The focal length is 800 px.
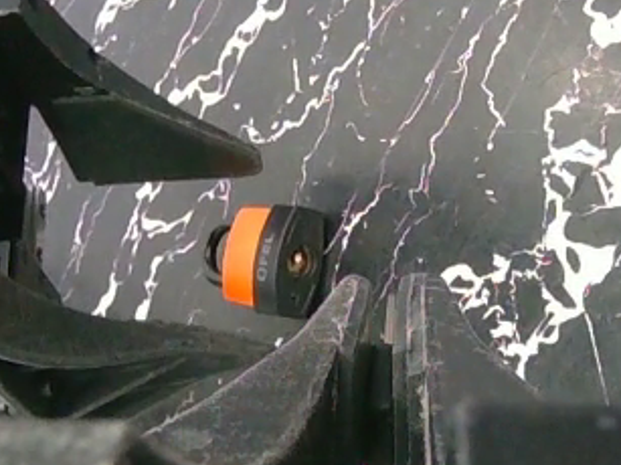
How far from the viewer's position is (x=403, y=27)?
331 millimetres

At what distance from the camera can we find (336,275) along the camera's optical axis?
334 millimetres

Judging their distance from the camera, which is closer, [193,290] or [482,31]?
[482,31]

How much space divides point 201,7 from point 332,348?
36.7cm

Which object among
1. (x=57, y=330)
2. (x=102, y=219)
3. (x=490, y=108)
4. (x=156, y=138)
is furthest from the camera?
(x=102, y=219)

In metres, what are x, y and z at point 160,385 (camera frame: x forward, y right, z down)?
(0.292, -0.051, 0.053)

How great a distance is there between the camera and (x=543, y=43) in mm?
280

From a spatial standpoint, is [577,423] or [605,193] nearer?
[577,423]

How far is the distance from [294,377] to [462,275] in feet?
0.668

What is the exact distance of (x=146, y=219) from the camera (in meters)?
0.439

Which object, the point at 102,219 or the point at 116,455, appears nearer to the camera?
the point at 116,455

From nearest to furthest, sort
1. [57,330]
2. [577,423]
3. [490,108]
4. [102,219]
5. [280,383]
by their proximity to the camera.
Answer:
[577,423] → [280,383] → [57,330] → [490,108] → [102,219]

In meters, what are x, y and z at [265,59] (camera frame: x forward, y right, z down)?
(0.392, -0.021, -0.084)

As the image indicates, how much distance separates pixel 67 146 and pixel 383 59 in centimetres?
13.1

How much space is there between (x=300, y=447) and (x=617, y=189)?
211 millimetres

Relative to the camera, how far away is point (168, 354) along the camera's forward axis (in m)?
0.275

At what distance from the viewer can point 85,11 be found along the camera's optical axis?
52.7 cm

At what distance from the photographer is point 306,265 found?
1.095 feet

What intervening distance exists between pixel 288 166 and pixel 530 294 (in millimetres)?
140

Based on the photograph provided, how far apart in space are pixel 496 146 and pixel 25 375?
0.173m

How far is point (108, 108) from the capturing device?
30.5 cm

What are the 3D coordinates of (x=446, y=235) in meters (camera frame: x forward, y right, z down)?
(0.298, 0.051, 0.001)

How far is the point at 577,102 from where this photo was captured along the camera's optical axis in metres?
0.267
